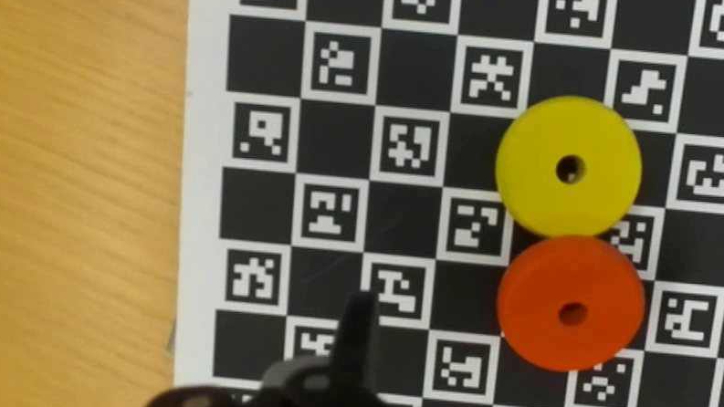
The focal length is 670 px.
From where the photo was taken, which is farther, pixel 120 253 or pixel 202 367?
pixel 120 253

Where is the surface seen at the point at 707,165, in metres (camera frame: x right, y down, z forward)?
(0.091, -0.010, 0.168)

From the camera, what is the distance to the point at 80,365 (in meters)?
0.227

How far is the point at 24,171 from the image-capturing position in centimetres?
22.2

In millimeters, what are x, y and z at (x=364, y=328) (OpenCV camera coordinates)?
(1, 25, 135)

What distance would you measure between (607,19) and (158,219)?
0.143 meters

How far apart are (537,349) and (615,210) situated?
0.041 metres

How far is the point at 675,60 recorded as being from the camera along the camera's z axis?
0.166 metres

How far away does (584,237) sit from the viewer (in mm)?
164

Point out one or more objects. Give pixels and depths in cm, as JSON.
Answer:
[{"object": "yellow disc", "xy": [551, 200], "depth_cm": 16.5}, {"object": "checkered board", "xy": [418, 64], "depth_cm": 17.6}, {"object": "orange disc", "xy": [570, 282], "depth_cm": 16.1}]

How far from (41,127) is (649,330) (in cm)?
19.0

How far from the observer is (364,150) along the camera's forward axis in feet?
0.591

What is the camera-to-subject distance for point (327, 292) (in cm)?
18.6

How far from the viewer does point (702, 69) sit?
0.166m

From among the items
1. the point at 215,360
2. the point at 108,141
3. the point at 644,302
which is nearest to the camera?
the point at 644,302

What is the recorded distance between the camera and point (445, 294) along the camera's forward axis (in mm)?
182

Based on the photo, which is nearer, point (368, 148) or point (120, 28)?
point (368, 148)
